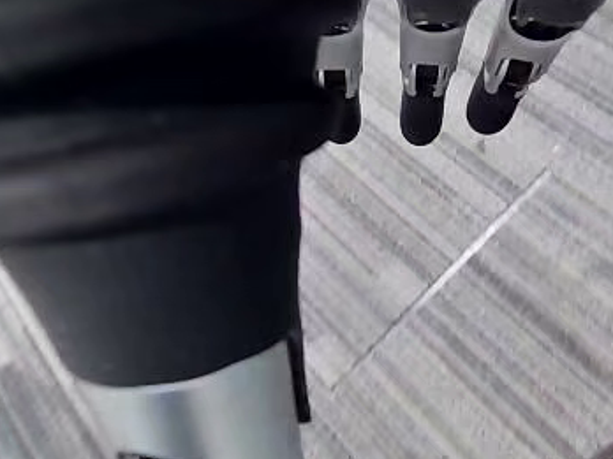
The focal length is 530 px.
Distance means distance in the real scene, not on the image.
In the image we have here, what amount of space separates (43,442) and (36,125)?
73.7 centimetres

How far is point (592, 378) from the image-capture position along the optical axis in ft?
1.426

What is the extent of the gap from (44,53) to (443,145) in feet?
1.825

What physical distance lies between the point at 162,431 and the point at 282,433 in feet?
0.049

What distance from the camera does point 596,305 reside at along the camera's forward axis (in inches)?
17.85

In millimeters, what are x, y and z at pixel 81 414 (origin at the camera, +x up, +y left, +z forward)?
(-223, 268, 657)

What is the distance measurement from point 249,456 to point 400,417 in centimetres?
46.4

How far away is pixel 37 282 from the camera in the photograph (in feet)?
0.186

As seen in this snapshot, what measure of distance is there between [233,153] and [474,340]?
1.572 ft

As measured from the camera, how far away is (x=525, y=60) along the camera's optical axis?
0.140 m

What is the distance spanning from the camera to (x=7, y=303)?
0.775 m

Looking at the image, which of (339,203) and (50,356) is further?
(50,356)

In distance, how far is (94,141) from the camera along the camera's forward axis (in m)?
0.049

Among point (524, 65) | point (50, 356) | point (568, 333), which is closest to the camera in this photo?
point (524, 65)

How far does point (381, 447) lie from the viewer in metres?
0.492

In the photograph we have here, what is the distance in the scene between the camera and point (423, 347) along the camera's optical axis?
0.506 meters

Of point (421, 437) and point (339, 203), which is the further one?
point (339, 203)

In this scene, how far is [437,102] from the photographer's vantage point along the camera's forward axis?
17.9cm

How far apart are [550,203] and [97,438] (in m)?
0.566

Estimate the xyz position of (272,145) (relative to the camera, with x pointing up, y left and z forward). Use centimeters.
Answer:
(0.8, 0.3, 5.5)

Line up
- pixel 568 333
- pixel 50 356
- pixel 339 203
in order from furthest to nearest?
1. pixel 50 356
2. pixel 339 203
3. pixel 568 333

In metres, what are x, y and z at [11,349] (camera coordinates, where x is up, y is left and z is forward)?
(-0.161, 0.391, 0.745)

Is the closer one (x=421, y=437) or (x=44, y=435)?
(x=421, y=437)
